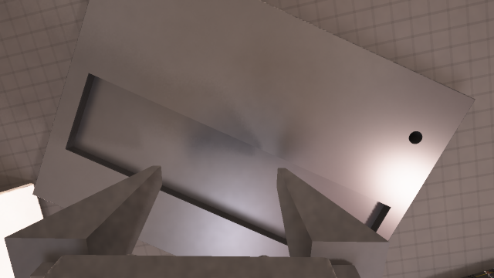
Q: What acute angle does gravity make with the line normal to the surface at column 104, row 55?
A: 0 deg
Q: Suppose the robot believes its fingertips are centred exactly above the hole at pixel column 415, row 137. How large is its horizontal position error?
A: 111 mm
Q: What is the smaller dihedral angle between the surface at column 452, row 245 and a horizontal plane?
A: 0 deg
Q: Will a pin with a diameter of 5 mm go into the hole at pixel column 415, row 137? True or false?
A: True
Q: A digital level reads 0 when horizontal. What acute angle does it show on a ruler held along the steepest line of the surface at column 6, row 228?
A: 57 deg
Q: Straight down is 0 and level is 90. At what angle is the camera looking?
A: 12 deg
